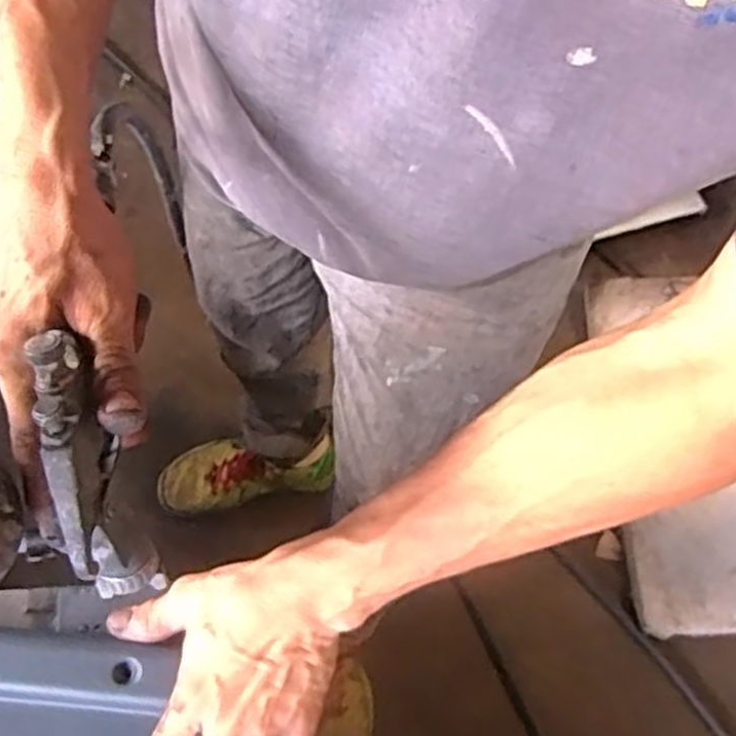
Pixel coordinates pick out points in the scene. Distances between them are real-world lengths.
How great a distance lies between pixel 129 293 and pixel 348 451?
1.443 ft

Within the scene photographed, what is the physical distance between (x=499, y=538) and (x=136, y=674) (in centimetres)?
21.9

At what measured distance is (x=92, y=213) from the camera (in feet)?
1.051

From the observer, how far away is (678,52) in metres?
0.242

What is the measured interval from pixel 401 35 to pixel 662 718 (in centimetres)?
116.8

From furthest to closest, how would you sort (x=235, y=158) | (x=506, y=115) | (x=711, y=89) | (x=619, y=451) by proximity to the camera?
(x=235, y=158) → (x=619, y=451) → (x=506, y=115) → (x=711, y=89)

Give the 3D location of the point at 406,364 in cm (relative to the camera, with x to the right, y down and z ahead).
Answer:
(2.7, 0.0, 62.5)

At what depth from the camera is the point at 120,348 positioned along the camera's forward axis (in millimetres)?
313

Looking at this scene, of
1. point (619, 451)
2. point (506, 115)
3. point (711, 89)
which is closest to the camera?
point (711, 89)

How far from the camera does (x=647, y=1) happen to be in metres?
0.231

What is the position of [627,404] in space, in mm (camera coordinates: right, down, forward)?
(100, 16, 323)

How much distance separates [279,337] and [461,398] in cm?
24.6

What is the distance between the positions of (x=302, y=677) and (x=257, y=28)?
12.02 inches

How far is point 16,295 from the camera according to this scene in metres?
0.305

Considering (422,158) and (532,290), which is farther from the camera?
(532,290)

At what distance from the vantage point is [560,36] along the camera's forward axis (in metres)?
0.252

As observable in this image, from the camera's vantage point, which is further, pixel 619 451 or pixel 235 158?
pixel 235 158

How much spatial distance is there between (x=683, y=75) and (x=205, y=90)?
0.328 m

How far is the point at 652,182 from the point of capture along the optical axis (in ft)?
0.980

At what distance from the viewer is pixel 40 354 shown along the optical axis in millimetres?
284

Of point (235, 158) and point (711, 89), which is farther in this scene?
point (235, 158)

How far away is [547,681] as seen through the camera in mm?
1171

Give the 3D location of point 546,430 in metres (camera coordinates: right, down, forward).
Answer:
(0.072, 0.027, 0.339)
